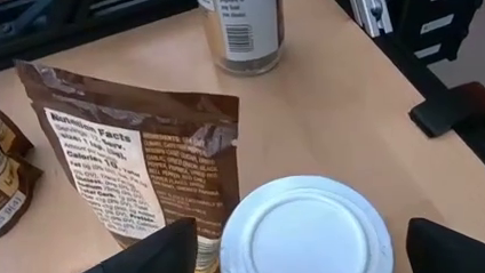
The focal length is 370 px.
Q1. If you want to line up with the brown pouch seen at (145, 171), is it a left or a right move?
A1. left

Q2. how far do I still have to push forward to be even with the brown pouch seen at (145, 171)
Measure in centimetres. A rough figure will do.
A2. 3 centimetres

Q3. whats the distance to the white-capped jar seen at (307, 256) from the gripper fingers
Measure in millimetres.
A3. 17 millimetres

